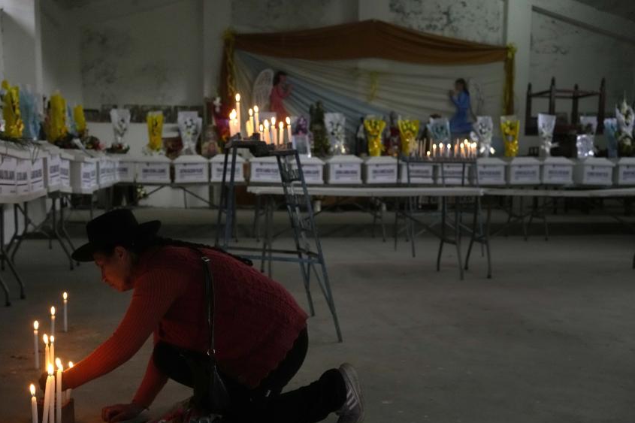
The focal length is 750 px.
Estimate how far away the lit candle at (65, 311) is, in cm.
430.1
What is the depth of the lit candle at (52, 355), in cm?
256.8
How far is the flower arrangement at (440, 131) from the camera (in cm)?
903.1
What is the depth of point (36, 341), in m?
3.35
